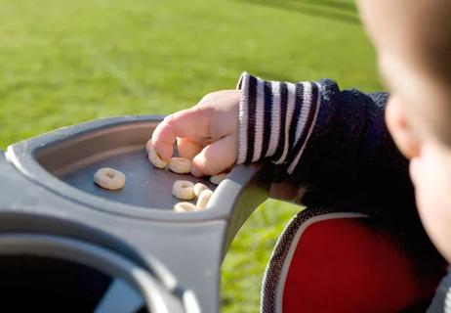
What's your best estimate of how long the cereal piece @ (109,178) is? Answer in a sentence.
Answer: The overall length of the cereal piece @ (109,178) works out to 1.5 cm.
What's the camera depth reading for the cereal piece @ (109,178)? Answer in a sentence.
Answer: Looking through the camera, the cereal piece @ (109,178) is about 61.5 cm away.
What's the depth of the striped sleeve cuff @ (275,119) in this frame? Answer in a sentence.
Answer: The range from the camera to the striped sleeve cuff @ (275,119) is 64.2 cm.
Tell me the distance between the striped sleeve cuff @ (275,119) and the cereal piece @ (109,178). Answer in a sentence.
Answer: Taking depth into account, the striped sleeve cuff @ (275,119) and the cereal piece @ (109,178) are 9.2 cm apart.
